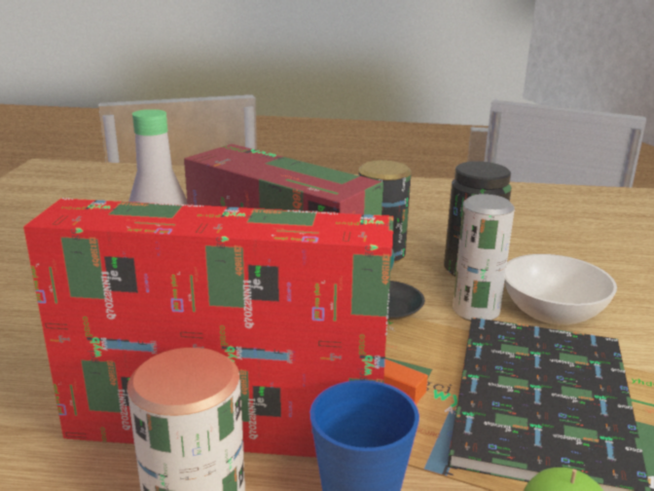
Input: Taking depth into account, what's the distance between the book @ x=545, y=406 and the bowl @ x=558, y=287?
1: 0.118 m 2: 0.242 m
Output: 2
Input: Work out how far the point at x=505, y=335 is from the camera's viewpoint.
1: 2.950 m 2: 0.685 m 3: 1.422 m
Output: 2
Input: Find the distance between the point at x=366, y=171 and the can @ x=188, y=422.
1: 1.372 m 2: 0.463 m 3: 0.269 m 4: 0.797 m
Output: 2
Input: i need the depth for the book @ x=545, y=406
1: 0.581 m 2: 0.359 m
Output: 1
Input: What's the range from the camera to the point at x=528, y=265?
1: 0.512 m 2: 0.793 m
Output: 2
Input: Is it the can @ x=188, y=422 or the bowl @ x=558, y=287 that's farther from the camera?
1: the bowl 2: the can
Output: 1
